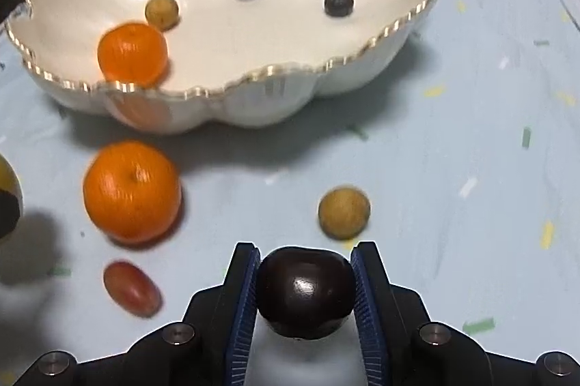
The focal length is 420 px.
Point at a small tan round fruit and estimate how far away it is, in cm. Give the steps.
Pixel: (346, 208)
Opposite edges: (344, 186), (344, 239)
Size in pixels = 239 - 186 = 53 px
Real size ≈ 2.3 cm
Depth = focal length × real size / size in pixels = 420 × 2.3 / 53 = 18.2 cm
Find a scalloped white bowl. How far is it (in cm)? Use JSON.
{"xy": [216, 57], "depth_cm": 26.6}
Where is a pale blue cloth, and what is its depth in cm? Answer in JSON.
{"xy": [528, 181], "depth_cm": 19.4}
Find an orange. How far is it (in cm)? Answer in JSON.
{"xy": [129, 187], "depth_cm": 16.5}
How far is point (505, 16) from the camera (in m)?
0.30
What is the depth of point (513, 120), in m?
0.22
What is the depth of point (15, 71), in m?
0.28
